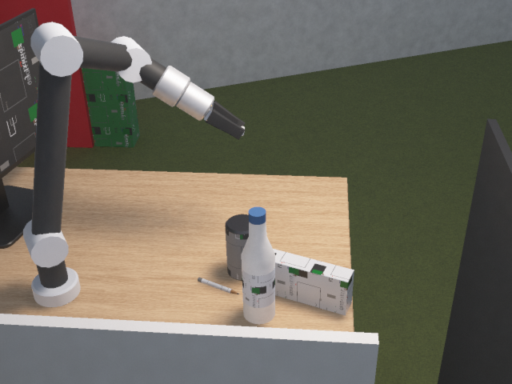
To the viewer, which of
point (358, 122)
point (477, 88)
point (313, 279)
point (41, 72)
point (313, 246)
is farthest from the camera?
point (477, 88)

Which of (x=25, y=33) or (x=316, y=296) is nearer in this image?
(x=316, y=296)

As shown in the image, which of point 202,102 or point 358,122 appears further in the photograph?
point 358,122

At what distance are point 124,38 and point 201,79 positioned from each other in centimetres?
300.4

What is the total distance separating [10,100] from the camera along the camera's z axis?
148.3cm

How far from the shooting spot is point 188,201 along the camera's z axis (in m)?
1.577

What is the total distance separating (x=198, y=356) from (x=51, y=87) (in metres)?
0.499

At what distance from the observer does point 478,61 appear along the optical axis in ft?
15.116

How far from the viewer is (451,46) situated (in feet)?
15.694

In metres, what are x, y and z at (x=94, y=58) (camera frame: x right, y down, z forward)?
(-0.276, -0.229, 1.135)

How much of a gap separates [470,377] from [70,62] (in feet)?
3.908

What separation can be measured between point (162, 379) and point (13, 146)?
80.3cm

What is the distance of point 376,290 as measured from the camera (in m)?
2.623

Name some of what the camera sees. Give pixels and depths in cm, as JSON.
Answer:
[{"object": "bottle", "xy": [258, 271], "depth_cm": 115.7}, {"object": "box", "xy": [314, 282], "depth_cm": 123.0}]

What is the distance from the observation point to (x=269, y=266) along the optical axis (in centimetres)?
116.0

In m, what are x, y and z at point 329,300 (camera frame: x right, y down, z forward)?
(0.136, 0.202, 1.236)

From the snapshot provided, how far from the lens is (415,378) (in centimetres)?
224.1

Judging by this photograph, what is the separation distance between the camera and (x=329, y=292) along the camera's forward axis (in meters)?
1.226
